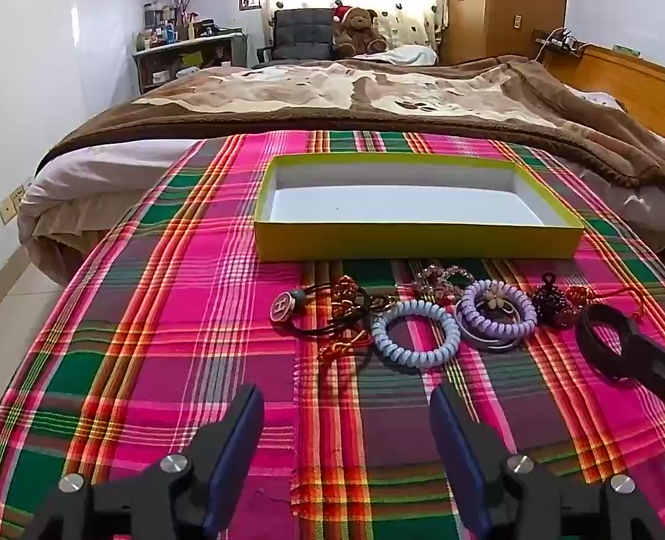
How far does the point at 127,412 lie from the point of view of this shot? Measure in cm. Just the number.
17
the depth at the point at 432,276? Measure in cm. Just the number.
25
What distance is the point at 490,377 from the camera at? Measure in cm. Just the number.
19
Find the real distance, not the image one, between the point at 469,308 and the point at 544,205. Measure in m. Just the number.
0.19
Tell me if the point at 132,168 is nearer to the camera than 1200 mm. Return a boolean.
True
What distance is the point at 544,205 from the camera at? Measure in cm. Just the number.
33
